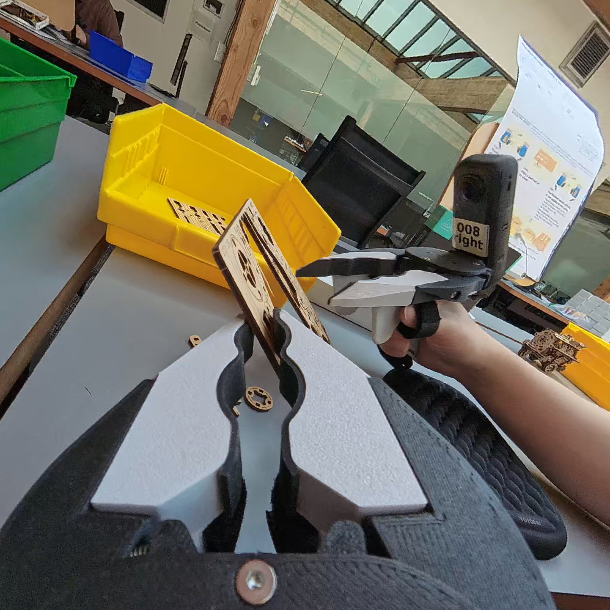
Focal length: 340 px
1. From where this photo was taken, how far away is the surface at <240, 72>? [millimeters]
Approximately 2549 millimeters.
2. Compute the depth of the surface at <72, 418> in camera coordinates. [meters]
It's about 0.152 meters away.
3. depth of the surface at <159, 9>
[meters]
Depth: 3.696 meters.
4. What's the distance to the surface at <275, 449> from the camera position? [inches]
8.1 inches, roughly.
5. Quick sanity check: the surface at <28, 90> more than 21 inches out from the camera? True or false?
false
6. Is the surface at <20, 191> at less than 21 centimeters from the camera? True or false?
false
